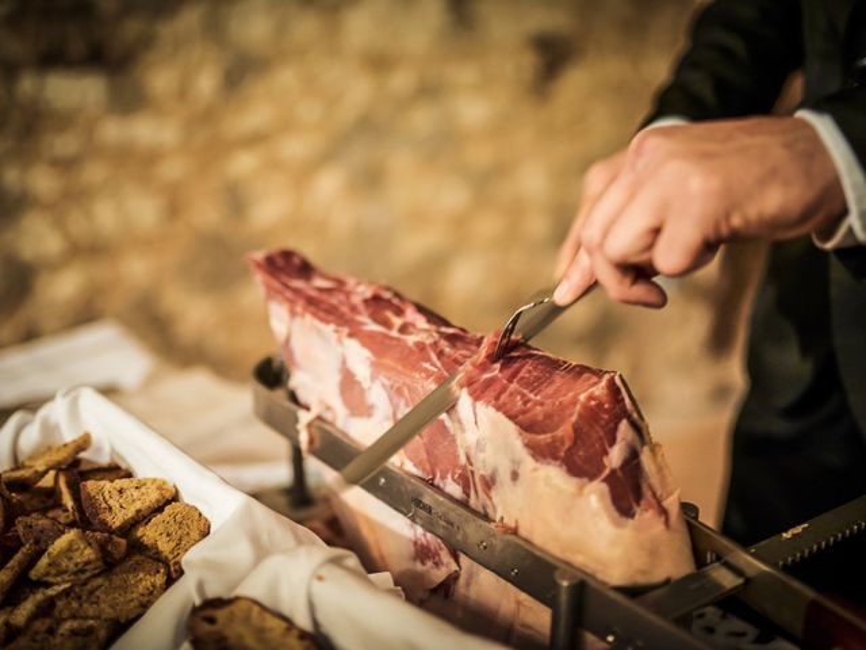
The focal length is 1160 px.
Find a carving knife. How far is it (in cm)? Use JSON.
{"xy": [437, 402], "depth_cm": 70.8}
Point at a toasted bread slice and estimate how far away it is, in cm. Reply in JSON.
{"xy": [115, 592], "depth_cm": 65.4}
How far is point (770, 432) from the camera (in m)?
0.99
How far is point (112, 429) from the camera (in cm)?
76.2
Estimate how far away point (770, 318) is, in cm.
99.5
